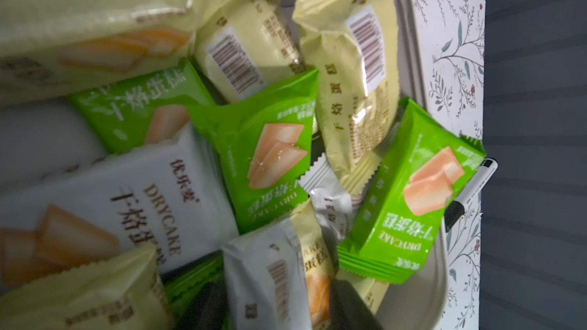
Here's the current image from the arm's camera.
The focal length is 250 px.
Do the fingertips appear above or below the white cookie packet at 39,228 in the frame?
below
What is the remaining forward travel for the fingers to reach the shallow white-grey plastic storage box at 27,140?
about 0.017 m
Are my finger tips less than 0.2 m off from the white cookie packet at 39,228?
yes
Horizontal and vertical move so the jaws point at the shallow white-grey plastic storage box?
0.085 m to the left; 0.051 m up
